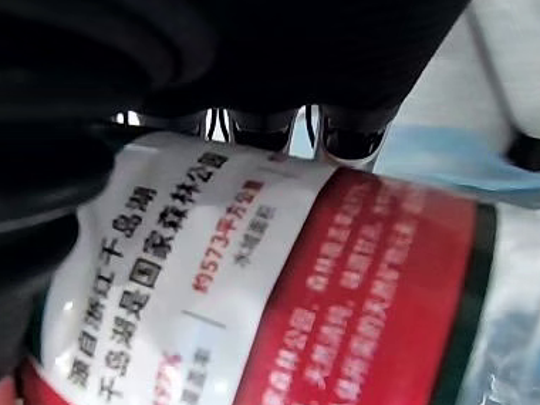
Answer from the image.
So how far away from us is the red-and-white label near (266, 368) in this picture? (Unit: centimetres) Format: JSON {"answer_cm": 6.0}
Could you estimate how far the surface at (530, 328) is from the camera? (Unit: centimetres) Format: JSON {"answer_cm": 6.3}
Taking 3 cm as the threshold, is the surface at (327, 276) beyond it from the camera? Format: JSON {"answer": true}
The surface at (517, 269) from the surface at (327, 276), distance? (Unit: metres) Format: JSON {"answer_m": 0.028}
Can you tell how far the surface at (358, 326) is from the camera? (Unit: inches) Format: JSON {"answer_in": 2.5}
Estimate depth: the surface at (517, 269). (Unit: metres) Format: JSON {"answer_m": 0.068}
